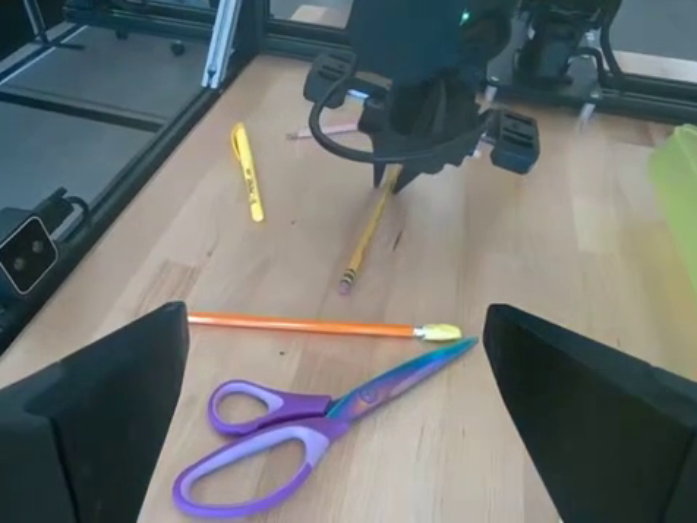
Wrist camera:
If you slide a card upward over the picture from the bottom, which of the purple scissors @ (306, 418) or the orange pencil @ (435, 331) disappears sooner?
the purple scissors
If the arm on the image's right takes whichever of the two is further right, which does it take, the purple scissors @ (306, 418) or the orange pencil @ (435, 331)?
the orange pencil
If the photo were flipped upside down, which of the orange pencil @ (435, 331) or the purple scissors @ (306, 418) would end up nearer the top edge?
the purple scissors
